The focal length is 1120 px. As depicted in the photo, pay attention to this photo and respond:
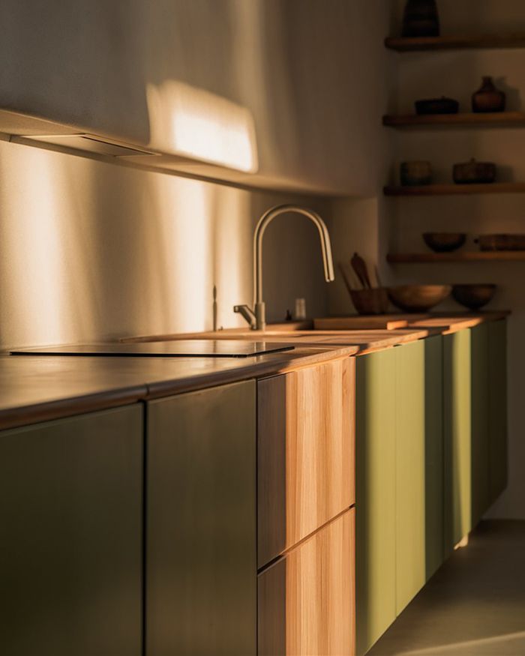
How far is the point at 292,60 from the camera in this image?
3828mm

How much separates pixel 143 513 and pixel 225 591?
37cm

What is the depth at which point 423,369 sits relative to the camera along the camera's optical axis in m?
3.41

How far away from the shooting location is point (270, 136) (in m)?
3.60

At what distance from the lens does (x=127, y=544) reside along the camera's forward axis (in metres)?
1.50

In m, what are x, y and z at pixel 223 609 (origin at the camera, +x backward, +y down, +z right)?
(-1.85, 0.47, -0.06)

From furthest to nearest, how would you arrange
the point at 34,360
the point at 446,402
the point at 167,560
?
the point at 446,402
the point at 34,360
the point at 167,560

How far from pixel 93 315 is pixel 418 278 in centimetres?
264

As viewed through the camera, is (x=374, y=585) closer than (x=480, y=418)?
Yes

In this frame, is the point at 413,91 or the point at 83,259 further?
the point at 413,91

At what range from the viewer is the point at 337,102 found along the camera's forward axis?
4.34 meters

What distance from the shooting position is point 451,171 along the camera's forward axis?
17.2 ft

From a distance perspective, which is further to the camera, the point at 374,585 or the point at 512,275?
the point at 512,275

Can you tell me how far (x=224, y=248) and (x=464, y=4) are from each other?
212cm

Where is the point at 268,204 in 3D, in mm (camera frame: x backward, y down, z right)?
(-4285, -473, 22)

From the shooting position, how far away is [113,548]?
1.46m

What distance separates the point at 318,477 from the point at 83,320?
818 millimetres

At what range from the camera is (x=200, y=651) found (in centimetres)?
176

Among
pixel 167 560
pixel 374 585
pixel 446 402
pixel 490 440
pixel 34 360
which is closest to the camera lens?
pixel 167 560

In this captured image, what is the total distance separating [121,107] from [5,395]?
1333 mm

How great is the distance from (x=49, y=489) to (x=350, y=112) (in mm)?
3435

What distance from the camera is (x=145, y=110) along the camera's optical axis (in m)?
2.68

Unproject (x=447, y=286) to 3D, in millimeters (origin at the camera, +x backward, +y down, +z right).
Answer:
(-4816, -181, 795)
